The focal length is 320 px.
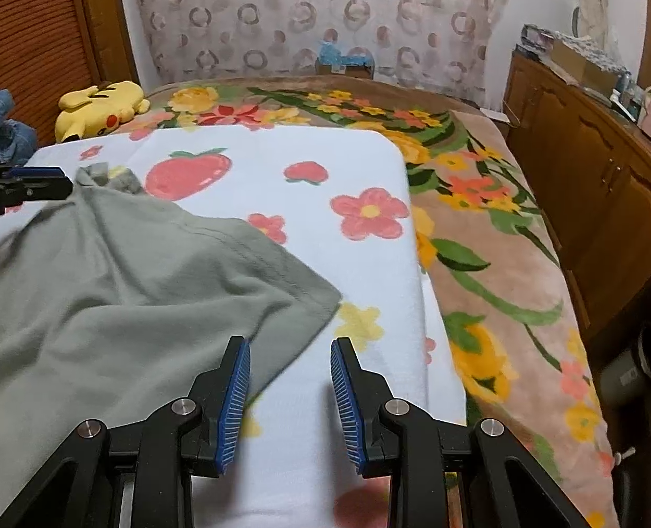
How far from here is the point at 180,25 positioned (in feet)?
4.967

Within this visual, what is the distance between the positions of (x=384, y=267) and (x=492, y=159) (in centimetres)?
84.6

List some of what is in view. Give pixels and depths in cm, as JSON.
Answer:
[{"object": "pants", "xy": [110, 300], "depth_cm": 15.3}, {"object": "yellow plush toy", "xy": [105, 105], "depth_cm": 83.4}]

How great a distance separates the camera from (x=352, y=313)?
173mm

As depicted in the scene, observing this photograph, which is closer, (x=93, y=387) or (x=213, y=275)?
(x=93, y=387)

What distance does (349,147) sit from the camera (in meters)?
0.293

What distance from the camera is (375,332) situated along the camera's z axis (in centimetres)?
16.5

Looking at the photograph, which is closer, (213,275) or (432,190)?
(213,275)

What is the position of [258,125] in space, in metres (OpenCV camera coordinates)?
(-0.068, -0.146, 0.320)

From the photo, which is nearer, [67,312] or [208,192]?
[67,312]

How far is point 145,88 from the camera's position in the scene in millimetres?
1872

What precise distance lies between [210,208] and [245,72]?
1.950m

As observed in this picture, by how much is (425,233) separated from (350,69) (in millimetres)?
1336

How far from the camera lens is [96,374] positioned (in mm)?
123

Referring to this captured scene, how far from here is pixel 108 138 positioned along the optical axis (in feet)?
1.061

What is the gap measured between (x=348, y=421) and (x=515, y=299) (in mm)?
529

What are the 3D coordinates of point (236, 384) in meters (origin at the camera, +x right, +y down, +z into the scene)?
(-0.027, 0.037, 0.094)

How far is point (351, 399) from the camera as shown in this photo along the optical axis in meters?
0.089
